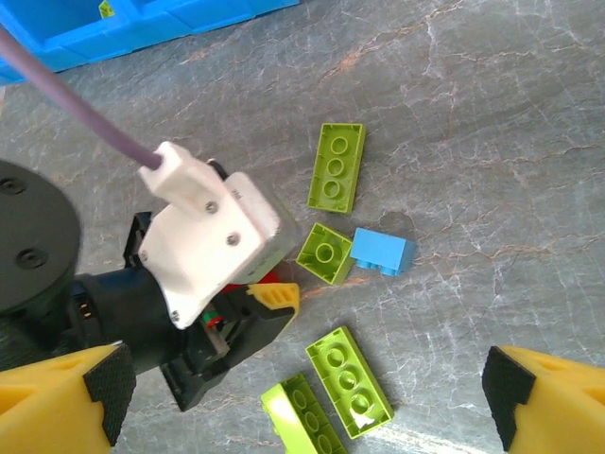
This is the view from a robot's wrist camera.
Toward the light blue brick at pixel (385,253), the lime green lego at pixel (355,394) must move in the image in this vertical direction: up.
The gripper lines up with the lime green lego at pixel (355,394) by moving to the right.
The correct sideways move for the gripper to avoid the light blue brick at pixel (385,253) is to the left.
